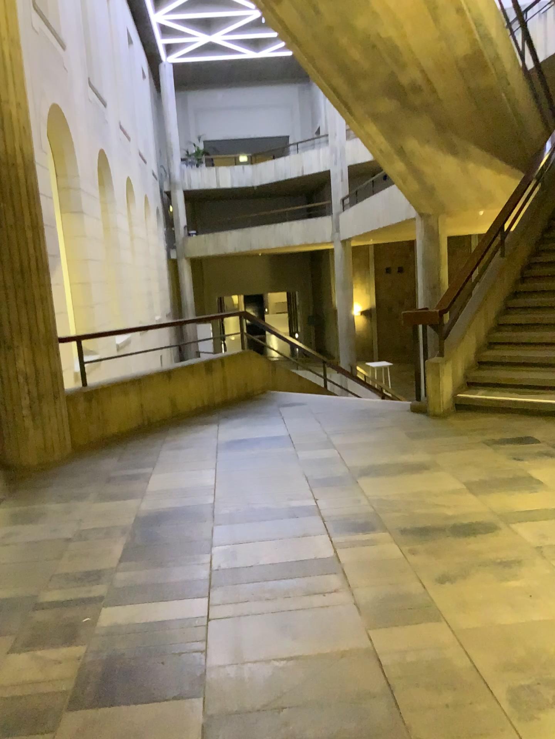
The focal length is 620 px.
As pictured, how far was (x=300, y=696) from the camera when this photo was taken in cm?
198

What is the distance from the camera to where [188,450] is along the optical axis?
186 inches

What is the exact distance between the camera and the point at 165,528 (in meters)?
3.31

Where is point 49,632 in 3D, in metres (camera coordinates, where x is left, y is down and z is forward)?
(0.89, 1.06, 2.42)

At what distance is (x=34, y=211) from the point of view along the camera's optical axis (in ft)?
14.8

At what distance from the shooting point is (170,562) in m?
2.91

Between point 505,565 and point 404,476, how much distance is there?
1.21 metres

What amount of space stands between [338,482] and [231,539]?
0.96 meters

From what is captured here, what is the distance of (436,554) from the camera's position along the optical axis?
2838mm

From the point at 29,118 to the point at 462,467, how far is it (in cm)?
394

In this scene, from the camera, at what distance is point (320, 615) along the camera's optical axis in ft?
7.90

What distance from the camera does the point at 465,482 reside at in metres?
3.69

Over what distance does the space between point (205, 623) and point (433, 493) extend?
5.51ft

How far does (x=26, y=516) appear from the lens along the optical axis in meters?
3.63

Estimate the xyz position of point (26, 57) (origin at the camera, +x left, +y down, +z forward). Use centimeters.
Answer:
(186, -225, 456)

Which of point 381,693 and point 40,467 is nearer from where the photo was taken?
point 381,693

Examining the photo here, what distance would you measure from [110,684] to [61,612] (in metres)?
0.58

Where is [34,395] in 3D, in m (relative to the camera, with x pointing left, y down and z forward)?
(1.81, 0.26, 4.62)

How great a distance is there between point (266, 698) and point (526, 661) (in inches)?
34.5
